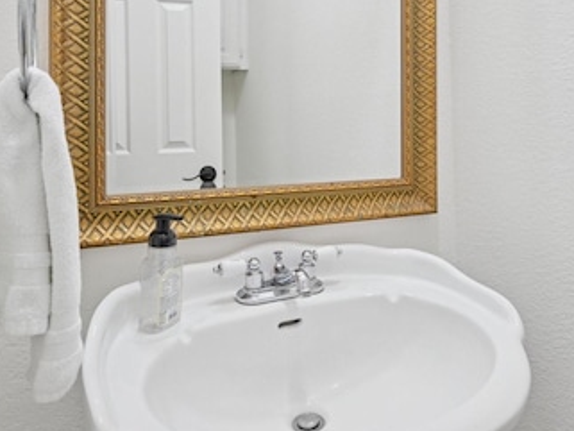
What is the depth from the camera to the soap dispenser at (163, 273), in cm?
80.3
